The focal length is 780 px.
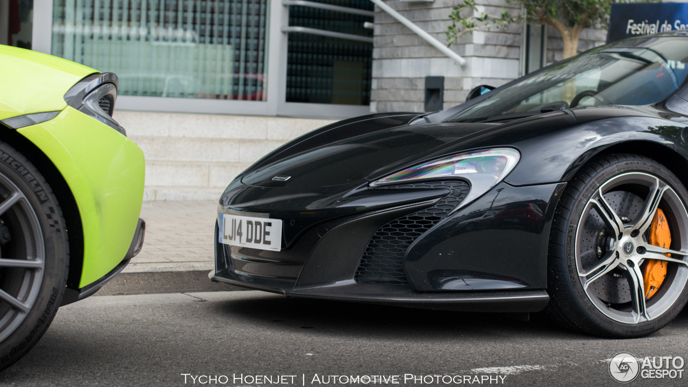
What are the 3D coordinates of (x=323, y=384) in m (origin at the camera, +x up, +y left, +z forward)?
(-0.63, 0.07, 2.57)

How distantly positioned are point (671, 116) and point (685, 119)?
0.22 ft

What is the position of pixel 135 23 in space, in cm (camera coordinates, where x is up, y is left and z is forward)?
(217, 268, 995)

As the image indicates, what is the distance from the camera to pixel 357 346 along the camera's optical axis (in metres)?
3.06

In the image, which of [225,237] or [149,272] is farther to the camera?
[149,272]

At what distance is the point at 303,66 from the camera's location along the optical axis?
10773 mm

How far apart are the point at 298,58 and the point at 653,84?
739 cm

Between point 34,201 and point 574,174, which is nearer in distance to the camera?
point 34,201

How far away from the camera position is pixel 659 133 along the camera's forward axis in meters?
3.29

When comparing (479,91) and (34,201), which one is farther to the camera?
(479,91)

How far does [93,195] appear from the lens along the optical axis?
8.36 feet

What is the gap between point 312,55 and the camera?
10.8 m

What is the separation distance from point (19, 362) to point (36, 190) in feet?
2.23

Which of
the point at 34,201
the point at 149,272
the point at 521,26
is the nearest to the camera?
the point at 34,201

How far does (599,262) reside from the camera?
3174 mm

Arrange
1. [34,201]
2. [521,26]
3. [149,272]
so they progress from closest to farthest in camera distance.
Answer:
[34,201]
[149,272]
[521,26]

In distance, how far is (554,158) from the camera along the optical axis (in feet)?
10.1

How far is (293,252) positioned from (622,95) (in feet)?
6.10

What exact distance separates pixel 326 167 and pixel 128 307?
1267 millimetres

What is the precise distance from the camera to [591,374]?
275cm

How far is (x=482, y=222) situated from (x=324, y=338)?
2.65 ft

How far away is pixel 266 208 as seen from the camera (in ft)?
10.5

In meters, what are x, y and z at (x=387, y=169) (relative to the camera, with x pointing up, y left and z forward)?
(0.10, -0.18, 3.12)
